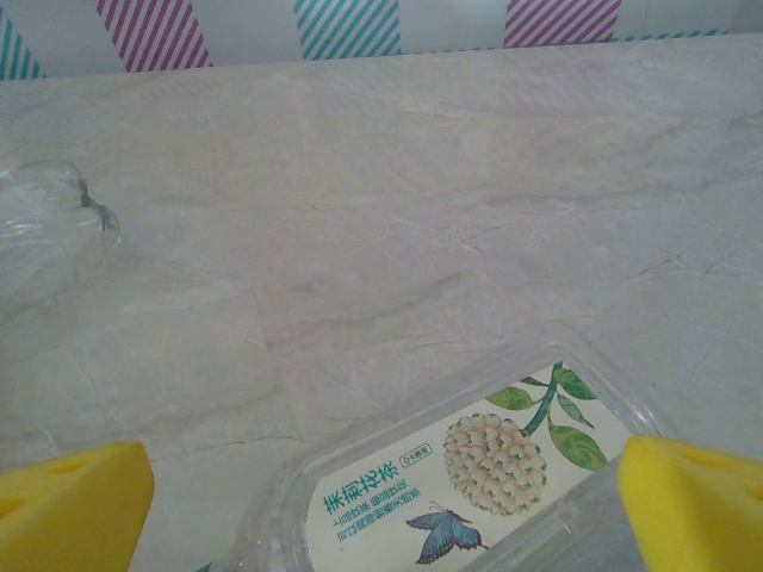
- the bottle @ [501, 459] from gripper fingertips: 3.2 cm.
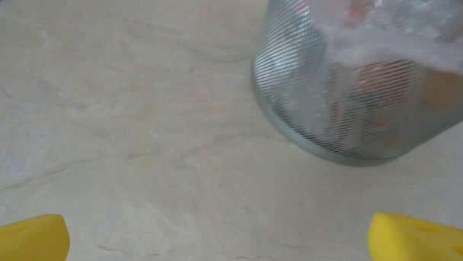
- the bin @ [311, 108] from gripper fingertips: 20.3 cm.
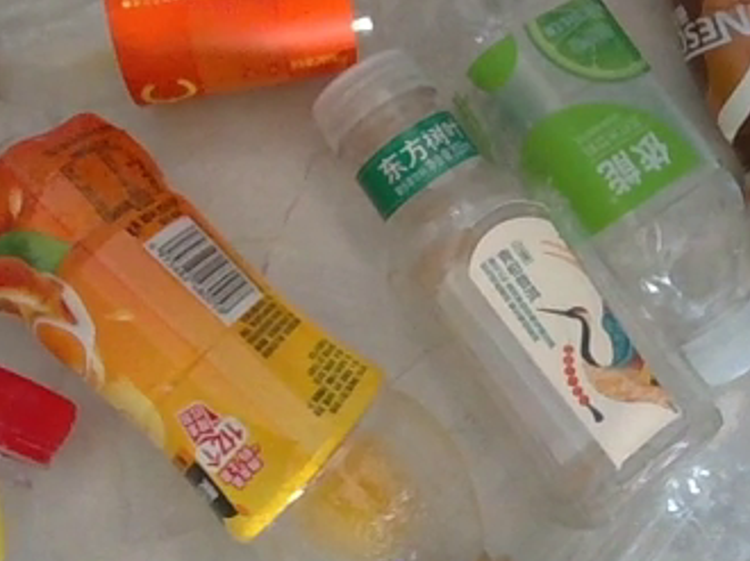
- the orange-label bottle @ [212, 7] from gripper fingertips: 21.6 cm.
